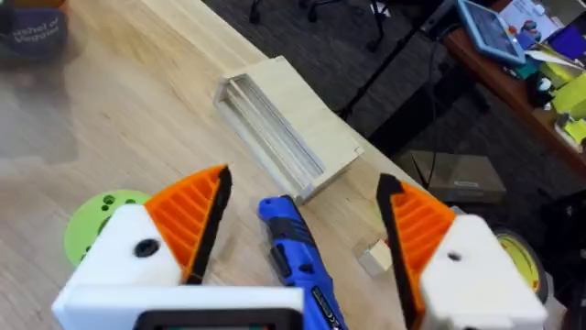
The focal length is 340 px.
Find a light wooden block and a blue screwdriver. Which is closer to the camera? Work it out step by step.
Light wooden block: at (288, 124), depth ≈ 42.1 cm
Blue screwdriver: at (293, 247), depth ≈ 35.7 cm
Compare the depths: 35.7 < 42.1
Closer: blue screwdriver
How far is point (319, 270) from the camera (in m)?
0.351
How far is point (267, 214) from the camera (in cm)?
37.7
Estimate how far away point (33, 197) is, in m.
0.314
